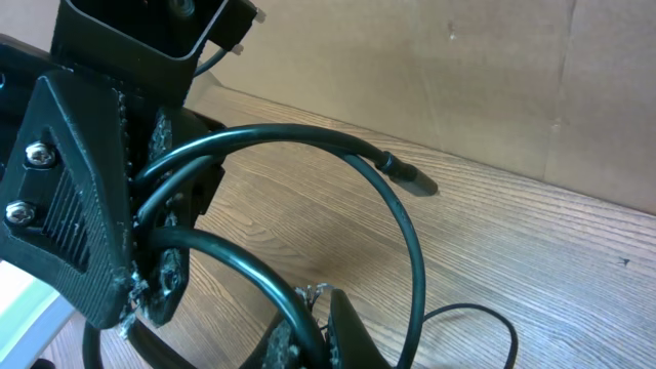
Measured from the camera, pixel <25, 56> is ten centimetres away.
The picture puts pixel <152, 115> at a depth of thirteen centimetres.
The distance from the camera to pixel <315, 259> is fifty-four centimetres.
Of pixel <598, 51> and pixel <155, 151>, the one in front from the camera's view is pixel <155, 151>.
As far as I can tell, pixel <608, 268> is thirty-seven centimetres from the camera.
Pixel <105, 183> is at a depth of eight centimetres.
